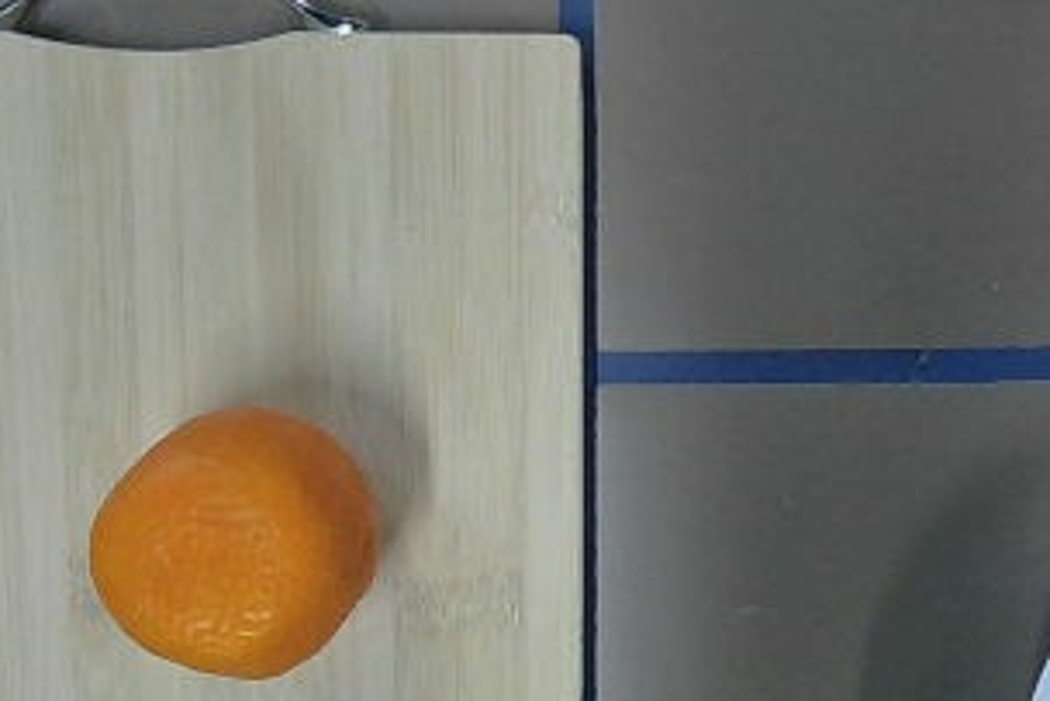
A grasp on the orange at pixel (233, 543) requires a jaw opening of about 7.4 centimetres.
